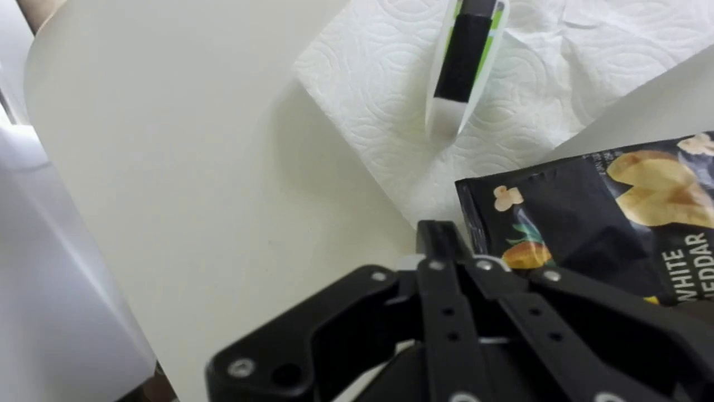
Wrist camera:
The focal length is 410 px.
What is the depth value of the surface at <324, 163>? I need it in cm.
~33.6 centimetres
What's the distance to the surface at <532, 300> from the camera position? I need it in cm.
~10.1 centimetres
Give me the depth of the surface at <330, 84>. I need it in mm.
~298 millimetres
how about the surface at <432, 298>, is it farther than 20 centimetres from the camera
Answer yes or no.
No
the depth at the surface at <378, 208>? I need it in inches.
~12.9 inches
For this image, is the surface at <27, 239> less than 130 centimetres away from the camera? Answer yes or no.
Yes
